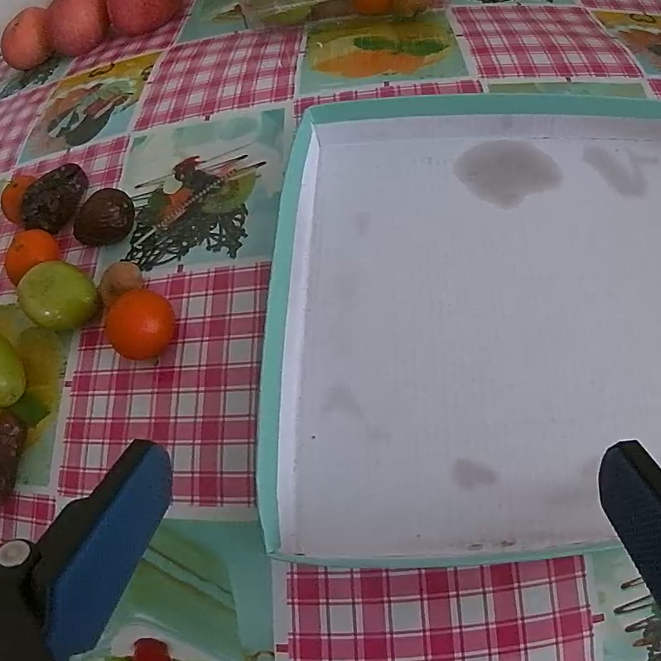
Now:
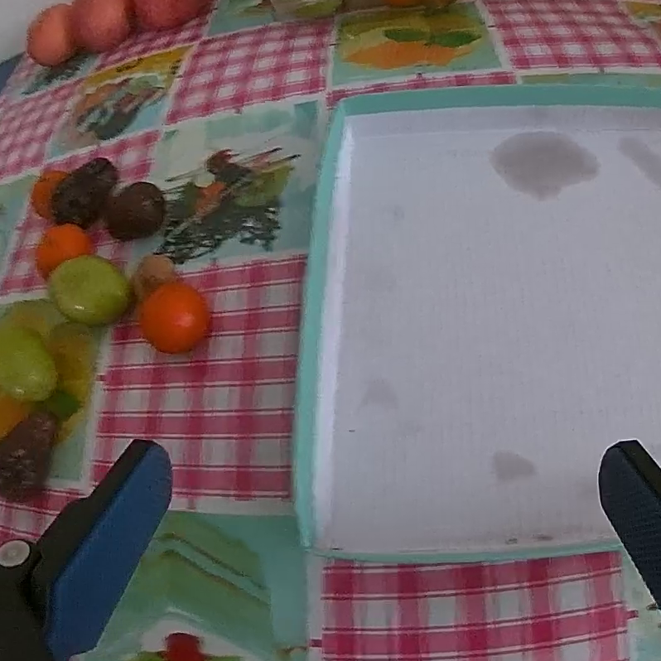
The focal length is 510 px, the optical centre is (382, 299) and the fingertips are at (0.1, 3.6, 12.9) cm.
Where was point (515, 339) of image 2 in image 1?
[480, 346]
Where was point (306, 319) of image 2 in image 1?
[270, 326]
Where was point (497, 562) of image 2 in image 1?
[461, 567]
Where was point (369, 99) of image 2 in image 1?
[336, 107]
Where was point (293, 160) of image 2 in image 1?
[259, 167]
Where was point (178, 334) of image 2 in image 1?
[144, 340]
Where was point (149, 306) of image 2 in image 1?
[115, 312]
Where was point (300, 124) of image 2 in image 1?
[267, 132]
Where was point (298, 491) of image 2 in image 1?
[262, 497]
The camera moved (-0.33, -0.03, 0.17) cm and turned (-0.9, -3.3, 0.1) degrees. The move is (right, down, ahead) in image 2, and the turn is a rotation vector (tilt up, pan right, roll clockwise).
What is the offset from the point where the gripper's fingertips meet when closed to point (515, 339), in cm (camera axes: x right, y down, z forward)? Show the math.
In image 1: (480, 346)
Lens distortion: small
Corrected for the turn = (480, 346) rotated by (0.9, 3.3, -0.1) degrees = (511, 338)
Parallax in x = 511 − 515 = -4 px, too small to triangulate
Depth by eye ≈ 22.2 cm
Right of the camera ≈ 6.0 cm
Down from the camera ≈ 1.8 cm
From the fingertips = (right, down, depth) − fingertips = (6.0, 1.8, 22.2) − (0.1, 3.6, 12.9) = (5.9, -1.8, 9.3) cm
Between the fingers? no
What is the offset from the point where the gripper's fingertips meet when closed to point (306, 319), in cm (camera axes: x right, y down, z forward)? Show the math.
In image 1: (270, 326)
Lens distortion: small
Corrected for the turn = (270, 326) rotated by (0.9, 3.3, -0.1) degrees = (301, 318)
Parallax in x = 301 − 306 = -5 px, too small to triangulate
Depth by eye ≈ 21.0 cm
Right of the camera = (x − centre x) × depth / focal length = (306 − 382) × 21.0 / 510 = -3.1 cm
Down from the camera = (y − centre y) × depth / focal length = (319 − 299) × 21.0 / 510 = 0.8 cm
From the fingertips = (right, down, depth) − fingertips = (-3.1, 0.8, 21.0) − (0.1, 3.6, 12.9) = (-3.2, -2.8, 8.1) cm
Between the fingers? no
